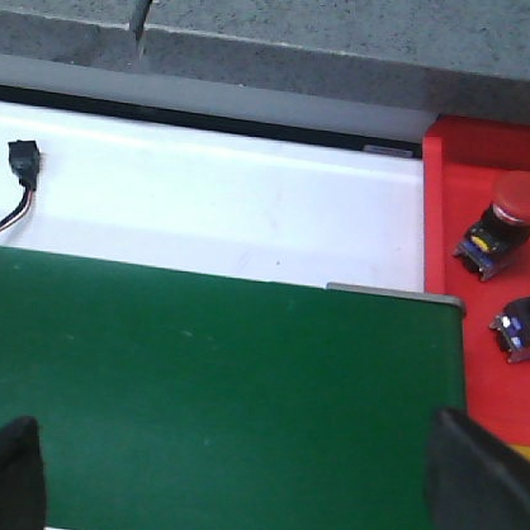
Input: Measure how far the glossy red tray at pixel <515, 403> is from the gripper's fingertips. (in cm) Format: JSON
Output: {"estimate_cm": 32.8}
Input: Is the gripper going to be short of the smooth green belt at pixel <148, 394> even after moving 41 cm in the direction it points? Format: JSON
Output: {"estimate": false}
Input: Side of the smooth green belt at pixel <148, 394> with respect to the end effector: left or right? Format: JSON
Output: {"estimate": "left"}
